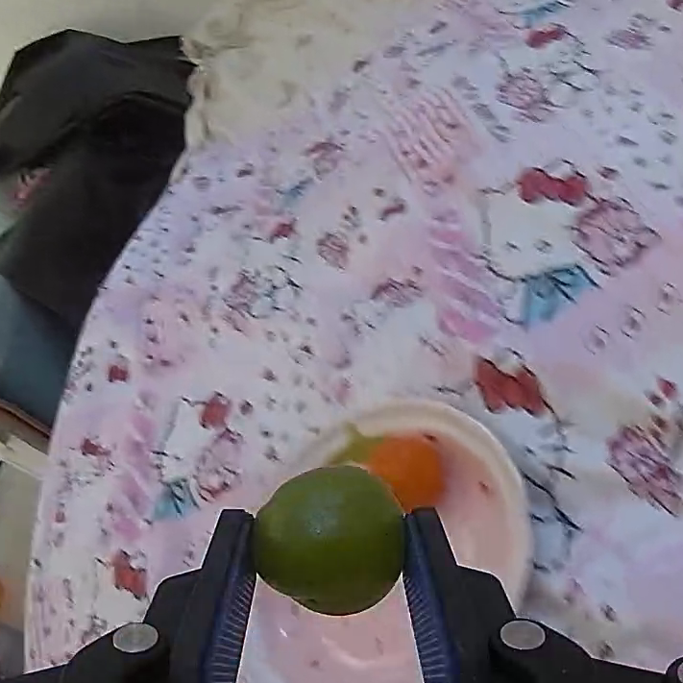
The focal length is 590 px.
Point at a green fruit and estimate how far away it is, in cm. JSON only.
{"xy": [329, 541], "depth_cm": 11.7}
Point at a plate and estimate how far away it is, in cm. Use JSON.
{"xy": [333, 675], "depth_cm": 30.8}
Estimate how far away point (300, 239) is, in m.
0.56
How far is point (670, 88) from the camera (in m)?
0.33
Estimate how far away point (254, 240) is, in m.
0.62
